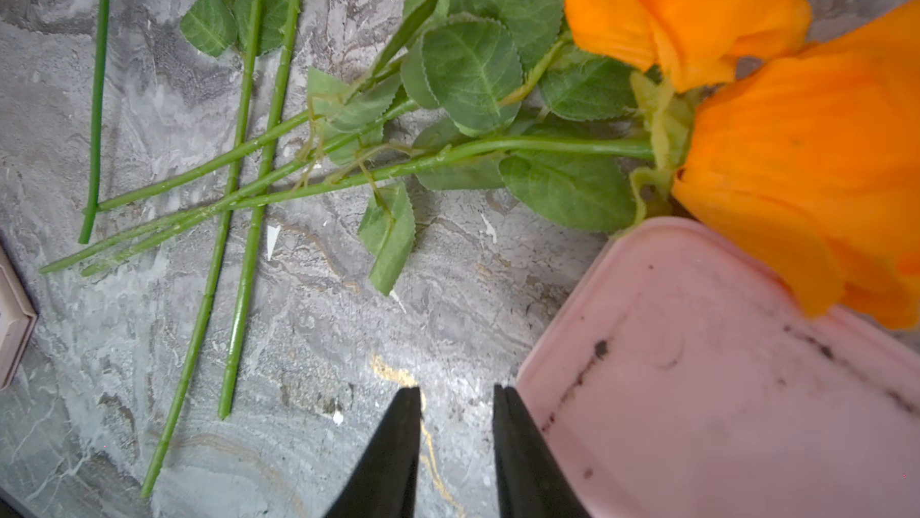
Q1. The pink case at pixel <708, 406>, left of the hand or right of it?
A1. Right.

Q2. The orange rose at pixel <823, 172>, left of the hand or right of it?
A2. Right.

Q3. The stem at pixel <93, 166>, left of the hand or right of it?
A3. Left.

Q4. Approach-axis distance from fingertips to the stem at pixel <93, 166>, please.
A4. Roughly 16.4 cm.

